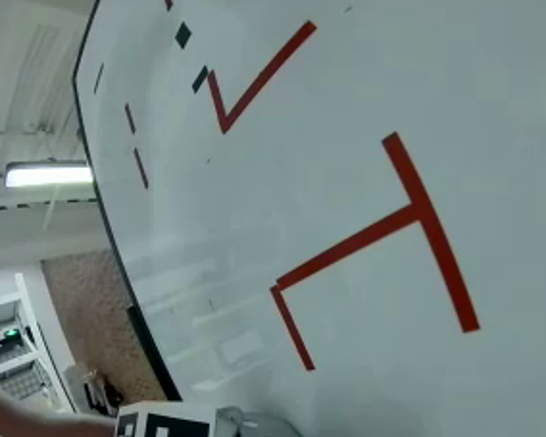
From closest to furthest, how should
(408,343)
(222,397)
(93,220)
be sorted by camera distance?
(408,343)
(222,397)
(93,220)

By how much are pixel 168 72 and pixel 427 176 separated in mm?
309

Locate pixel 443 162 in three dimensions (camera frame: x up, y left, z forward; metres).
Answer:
(0.034, -0.088, 0.144)

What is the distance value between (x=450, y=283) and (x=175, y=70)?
0.338m

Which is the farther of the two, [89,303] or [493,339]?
[89,303]

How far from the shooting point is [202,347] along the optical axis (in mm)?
355

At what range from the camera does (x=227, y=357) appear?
0.316 m

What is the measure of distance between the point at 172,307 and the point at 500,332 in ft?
1.299

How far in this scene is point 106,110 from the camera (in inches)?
19.54

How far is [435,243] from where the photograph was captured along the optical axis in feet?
0.487

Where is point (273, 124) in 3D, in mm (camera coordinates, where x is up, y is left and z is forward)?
(71, 0, 228)

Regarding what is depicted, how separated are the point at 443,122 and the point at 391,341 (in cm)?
13.8

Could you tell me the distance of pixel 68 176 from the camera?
6.780 feet

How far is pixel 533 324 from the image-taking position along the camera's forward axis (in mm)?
108

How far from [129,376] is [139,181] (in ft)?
14.922

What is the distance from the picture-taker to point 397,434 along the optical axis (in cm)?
16.5

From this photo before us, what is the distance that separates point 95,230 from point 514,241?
3487 mm

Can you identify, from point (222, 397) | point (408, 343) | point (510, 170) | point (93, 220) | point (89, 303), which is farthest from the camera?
point (89, 303)

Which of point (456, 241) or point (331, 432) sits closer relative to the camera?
point (456, 241)

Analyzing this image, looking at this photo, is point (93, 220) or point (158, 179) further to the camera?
point (93, 220)

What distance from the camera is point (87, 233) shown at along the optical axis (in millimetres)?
2911

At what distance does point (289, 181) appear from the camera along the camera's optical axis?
0.223 m

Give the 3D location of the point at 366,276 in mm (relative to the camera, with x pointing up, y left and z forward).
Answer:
(-36, -61, 181)
